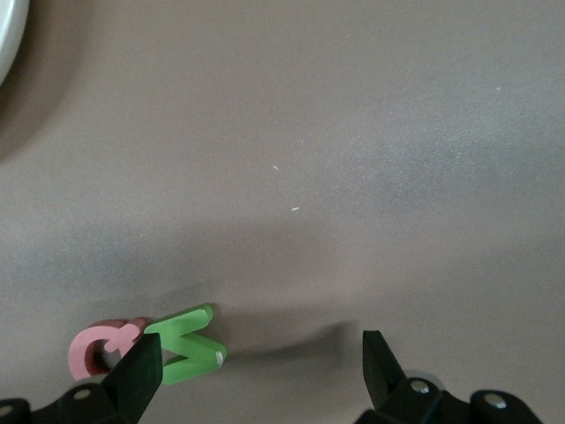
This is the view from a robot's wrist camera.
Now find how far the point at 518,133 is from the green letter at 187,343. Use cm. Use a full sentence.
The actual distance between the green letter at 187,343 and the point at 518,133 is close to 18.8 centimetres.
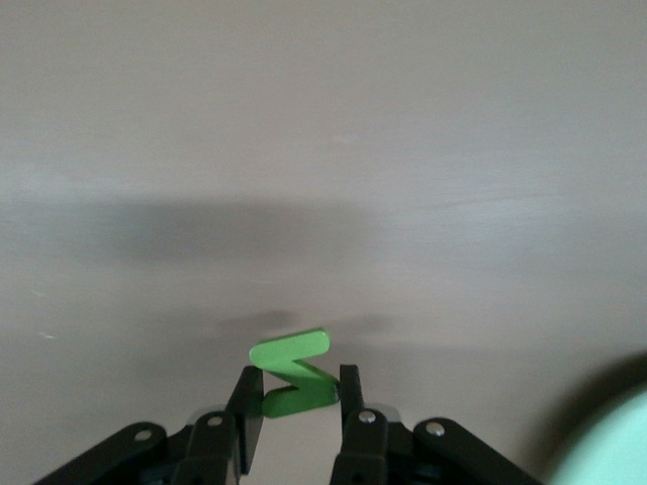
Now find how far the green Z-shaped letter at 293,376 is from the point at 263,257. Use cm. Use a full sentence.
The actual distance between the point at 263,257 and the green Z-shaped letter at 293,376 is close to 6.6 centimetres.
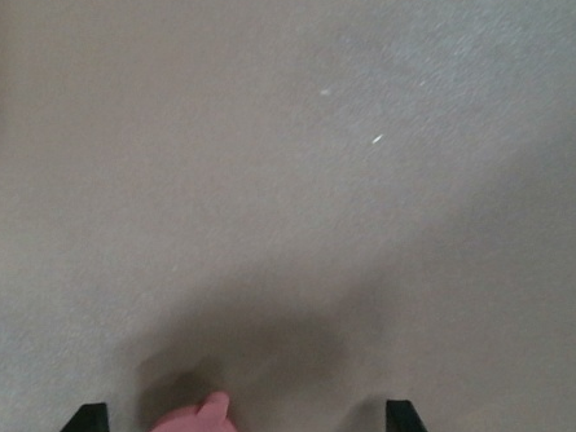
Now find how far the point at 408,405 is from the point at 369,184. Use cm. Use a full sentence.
The actual distance between the point at 369,184 and the point at 408,405 is close to 6.6 centimetres.
